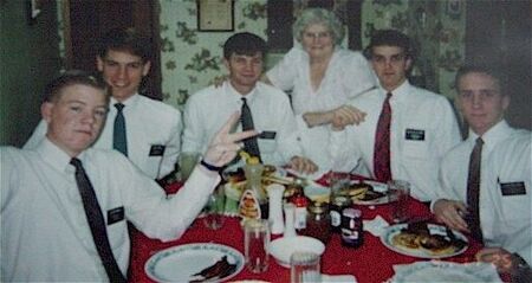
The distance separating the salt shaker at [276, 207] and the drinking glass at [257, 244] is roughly 0.2 m.
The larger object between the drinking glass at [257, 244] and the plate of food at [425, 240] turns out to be the plate of food.
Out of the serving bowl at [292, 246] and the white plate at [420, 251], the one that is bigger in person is the white plate.
